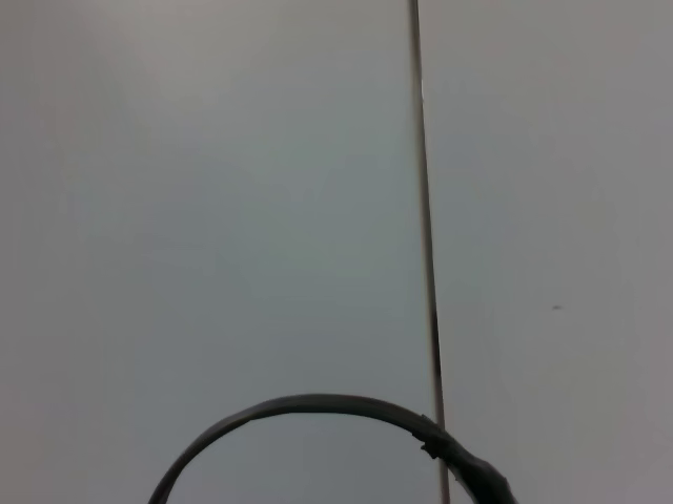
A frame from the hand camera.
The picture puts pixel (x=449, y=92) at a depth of 42 centimetres.
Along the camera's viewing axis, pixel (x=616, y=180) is 39 centimetres out.
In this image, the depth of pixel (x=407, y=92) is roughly 43 centimetres.
